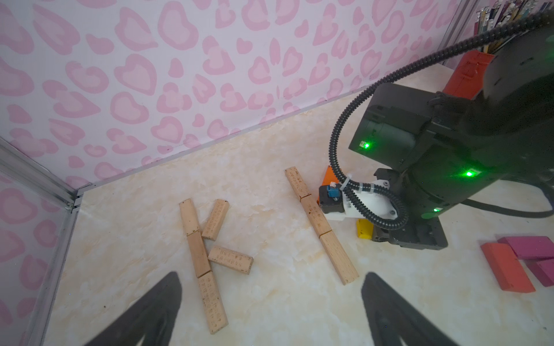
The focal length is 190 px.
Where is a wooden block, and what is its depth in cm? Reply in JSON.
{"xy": [237, 261], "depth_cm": 32.4}
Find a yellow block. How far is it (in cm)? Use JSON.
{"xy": [366, 236], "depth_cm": 32.2}
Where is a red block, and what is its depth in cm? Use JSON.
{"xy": [501, 261], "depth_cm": 28.3}
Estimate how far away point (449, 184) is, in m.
0.165
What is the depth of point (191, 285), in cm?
32.2
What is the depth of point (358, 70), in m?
0.590
